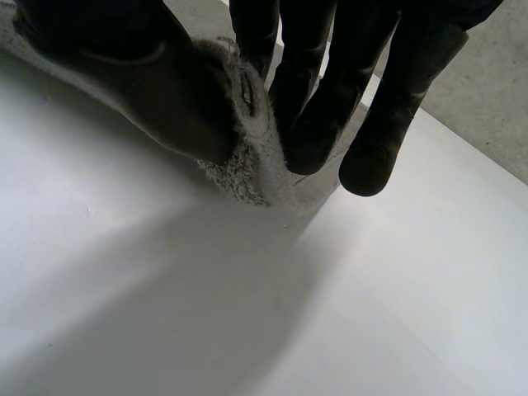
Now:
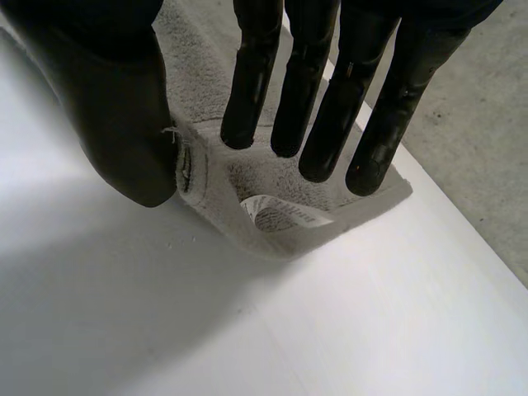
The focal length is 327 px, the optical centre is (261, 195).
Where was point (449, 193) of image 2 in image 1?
[451, 126]
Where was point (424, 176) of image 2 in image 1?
[424, 116]
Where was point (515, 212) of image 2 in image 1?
[517, 128]
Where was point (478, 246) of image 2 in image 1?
[487, 167]
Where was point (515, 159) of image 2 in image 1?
[507, 78]
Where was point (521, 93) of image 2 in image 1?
[500, 14]
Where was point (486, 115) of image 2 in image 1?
[471, 44]
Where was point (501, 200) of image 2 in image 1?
[501, 120]
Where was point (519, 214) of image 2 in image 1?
[522, 129]
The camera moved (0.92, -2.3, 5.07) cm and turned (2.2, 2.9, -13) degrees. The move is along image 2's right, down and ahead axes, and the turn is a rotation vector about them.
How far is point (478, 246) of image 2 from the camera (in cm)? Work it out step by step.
In image 1: (487, 167)
Lens distortion: small
With the camera's turn undone = (487, 167) rotated by (-2.2, -2.9, 13) degrees = (463, 228)
Shift in y = 228 - 246 = -18 px
Pixels from centre = 228 - 195 = 33 px
Depth = (focal length * move down - pixels from centre * move ahead) / shift = (327 * (-2.3) - 33 * 5.07) / (-18) = (-752.1 - 167.31) / (-18) = -919.41 / (-18) = 51.1 cm
